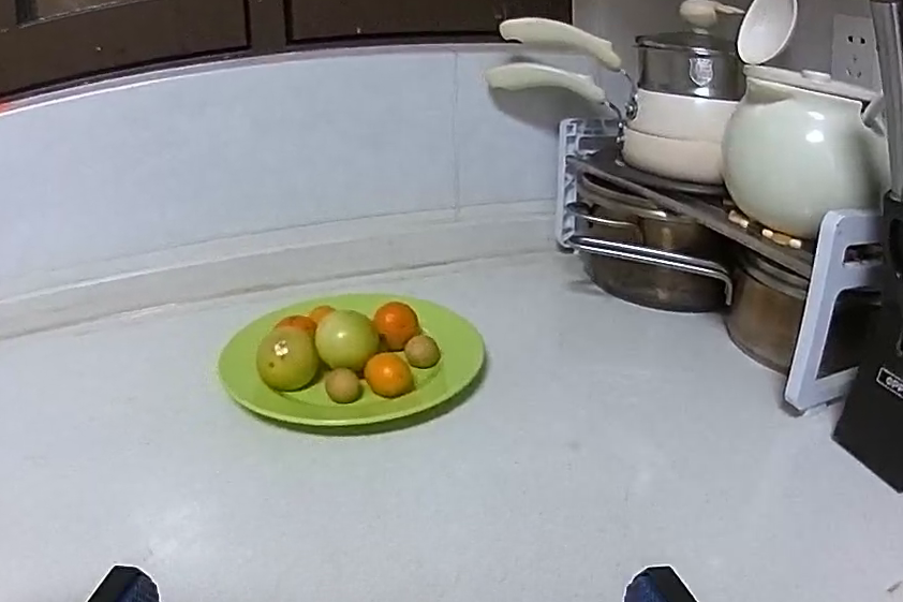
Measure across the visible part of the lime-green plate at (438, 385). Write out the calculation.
True span ≈ 21.8 cm
Edge pixels: (218, 372), (484, 348)
Span in pixels = √((484 - 218)² + (372 - 348)²) = 267 px
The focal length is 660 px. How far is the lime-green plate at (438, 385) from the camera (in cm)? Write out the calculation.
Distance from the camera = focal length × true span / span in pixels = 660 × 21.8 / 267 = 53.9 cm
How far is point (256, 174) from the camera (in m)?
0.672
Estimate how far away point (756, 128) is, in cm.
43.0
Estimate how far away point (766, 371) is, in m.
0.525
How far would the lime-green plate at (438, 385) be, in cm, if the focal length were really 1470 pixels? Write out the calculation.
Distance from the camera = focal length × true span / span in pixels = 1470 × 21.8 / 267 = 120.0 cm
